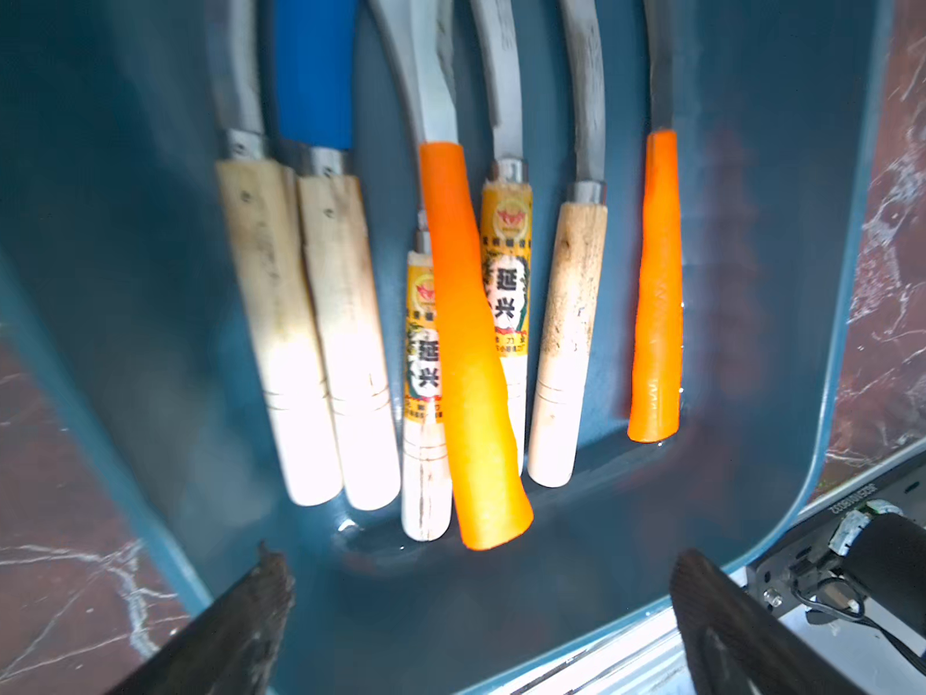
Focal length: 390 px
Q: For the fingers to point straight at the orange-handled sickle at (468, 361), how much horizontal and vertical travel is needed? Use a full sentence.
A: To line the gripper up with the orange-handled sickle at (468, 361), it should move 0.005 m to the left and 0.017 m up.
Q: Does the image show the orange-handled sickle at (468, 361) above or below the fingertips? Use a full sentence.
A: In the image, the orange-handled sickle at (468, 361) is above the fingertips.
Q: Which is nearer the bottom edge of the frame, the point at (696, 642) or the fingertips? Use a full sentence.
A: The point at (696, 642) is closer to the bottom edge than the fingertips.
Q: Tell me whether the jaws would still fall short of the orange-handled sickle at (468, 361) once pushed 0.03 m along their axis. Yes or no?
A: Yes.
